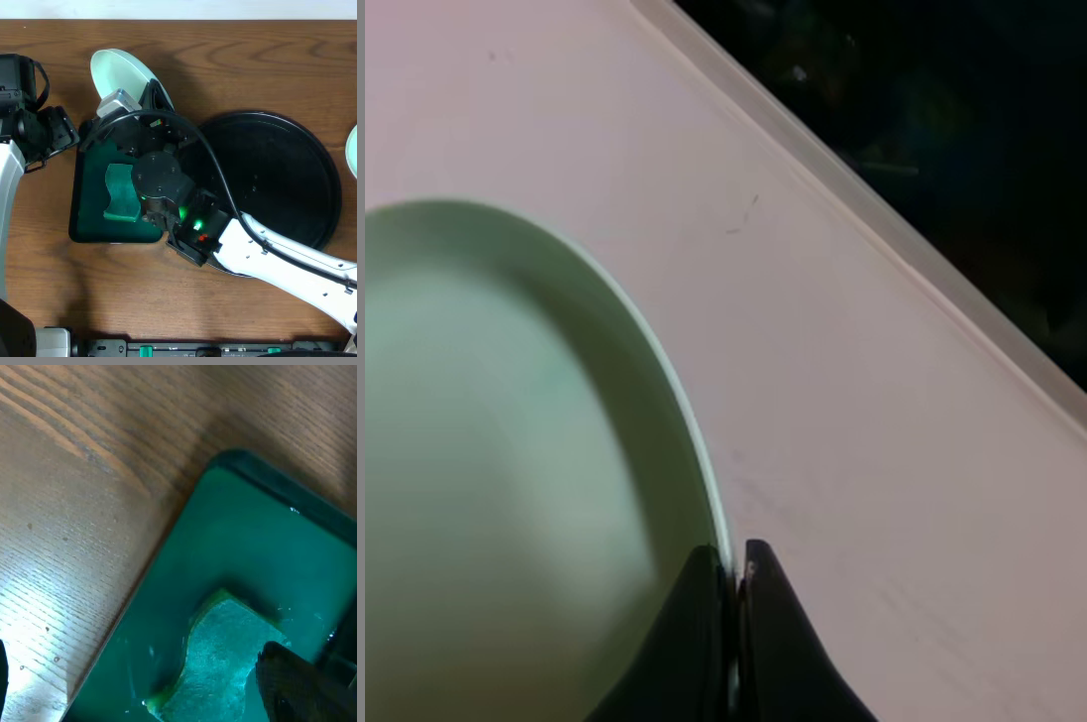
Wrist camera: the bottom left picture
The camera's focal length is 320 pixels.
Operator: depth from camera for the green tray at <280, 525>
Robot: 29.0 centimeters, roughly.
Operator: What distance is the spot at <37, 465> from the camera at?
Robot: About 24.4 centimeters.
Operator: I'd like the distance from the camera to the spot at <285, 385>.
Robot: I'd say 28.5 centimeters.
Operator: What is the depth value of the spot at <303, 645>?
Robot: The spot at <303, 645> sits about 30.4 centimeters away.
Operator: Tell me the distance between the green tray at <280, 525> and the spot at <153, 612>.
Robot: It's about 13.1 centimeters.
